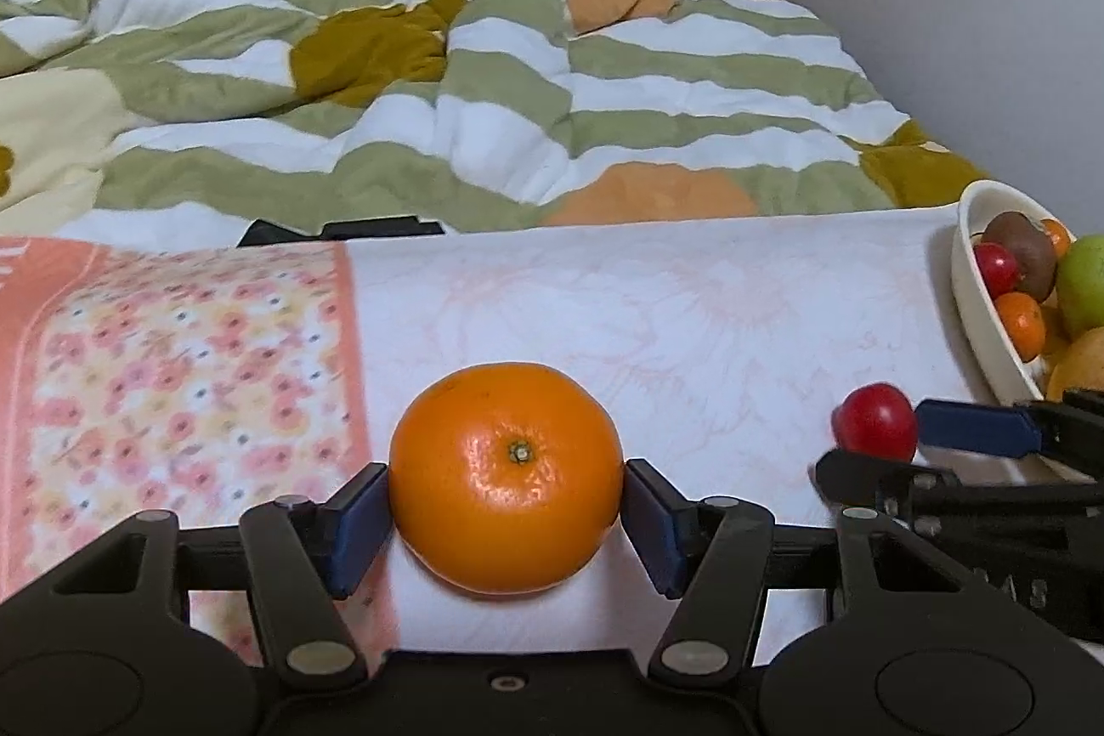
Input: Distance from camera: which is greater, the large orange at <507, 459> or the white bowl?
Output: the white bowl
Input: How much is the width of the large orange at <507, 459>? Use millimeters.
Output: 52 mm
